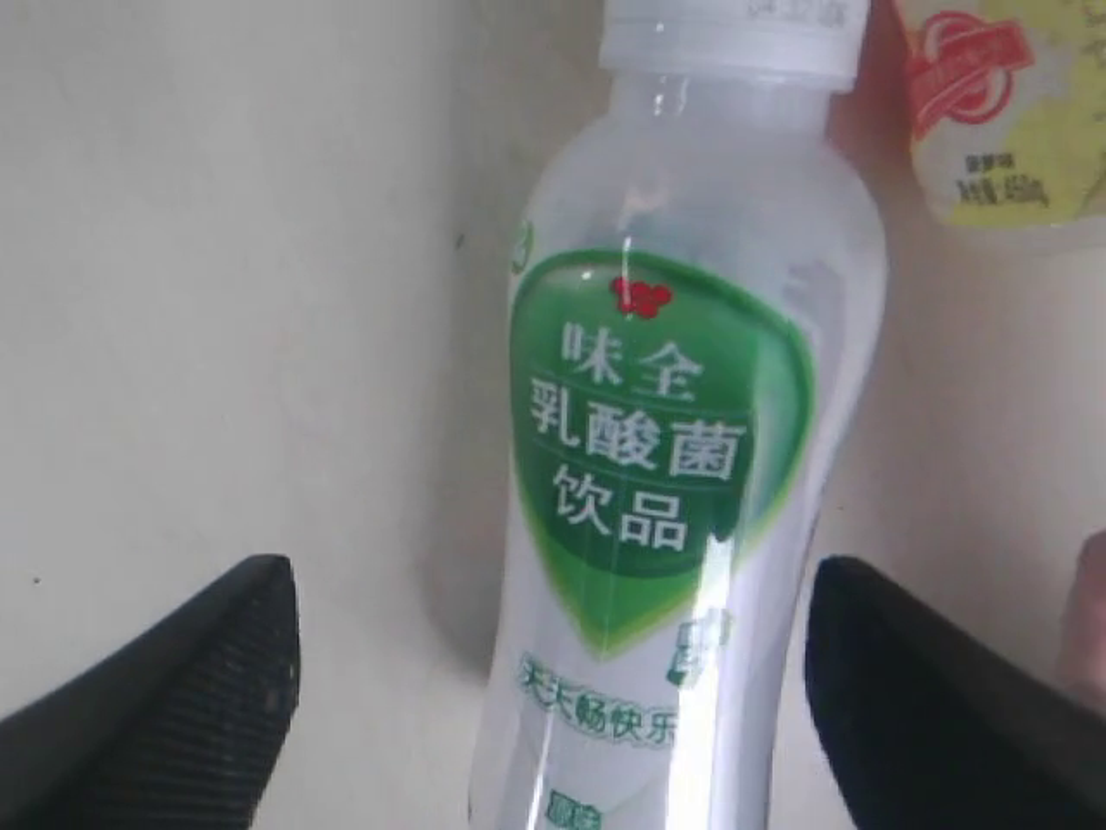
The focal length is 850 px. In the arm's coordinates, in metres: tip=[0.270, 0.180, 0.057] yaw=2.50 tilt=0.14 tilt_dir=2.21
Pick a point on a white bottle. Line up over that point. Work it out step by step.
White bottle: pixel (666, 450)
Going straight down, the gripper lands at: (523, 504)
Gap right in the picture ≈ 0.020 m
Gap up in the picture ≈ 0.017 m
Picture right, in the arm's axes = (cos(yaw), sin(yaw)) = (cos(2.50), sin(2.50)) = (-0.801, 0.598)
Picture up, in the arm's axes = (-sin(yaw), cos(yaw)) = (-0.598, -0.801)
Move = gap right × picture right + gap up × picture up = 0.020 × (-0.801, 0.598) + 0.017 × (-0.598, -0.801) = (-0.026, -0.002) m
Target = tip + move = (0.270, 0.180) + (-0.026, -0.002) = (0.244, 0.178) m
Length of the move = √((-0.026)² + (-0.002)²) = 0.026 m
Lined up already (within 0.02 m)? 0.026 ≥ 0.02, so no
